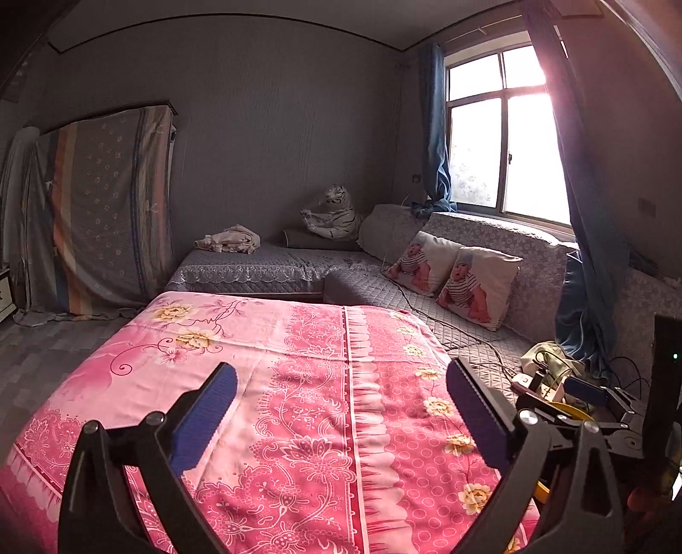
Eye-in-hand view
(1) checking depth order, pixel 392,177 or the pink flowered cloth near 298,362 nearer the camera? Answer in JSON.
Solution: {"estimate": "pink flowered cloth near 298,362"}
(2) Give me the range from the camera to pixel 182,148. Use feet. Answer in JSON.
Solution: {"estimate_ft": 5.9}
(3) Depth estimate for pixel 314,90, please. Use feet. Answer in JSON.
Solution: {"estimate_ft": 6.7}
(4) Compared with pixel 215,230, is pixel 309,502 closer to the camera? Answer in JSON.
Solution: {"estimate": true}
